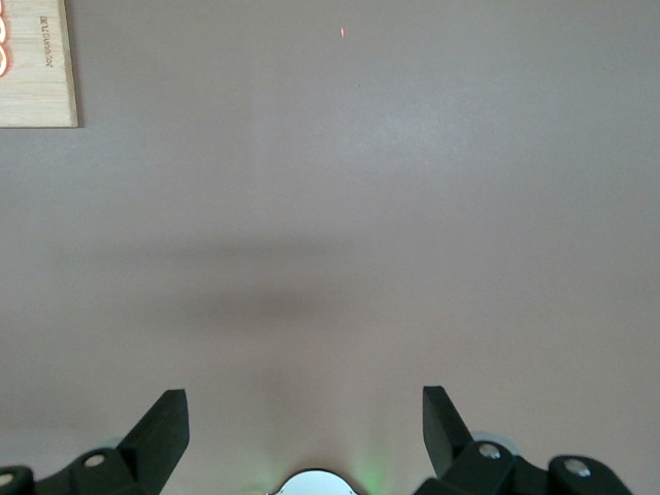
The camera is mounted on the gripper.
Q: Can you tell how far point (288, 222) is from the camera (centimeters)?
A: Maybe 64.4 cm.
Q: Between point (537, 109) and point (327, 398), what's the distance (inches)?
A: It comes to 22.9 in.
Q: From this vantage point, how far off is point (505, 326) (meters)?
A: 0.668 m from the camera.
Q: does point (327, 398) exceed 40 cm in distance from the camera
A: yes
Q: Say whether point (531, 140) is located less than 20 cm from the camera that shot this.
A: no
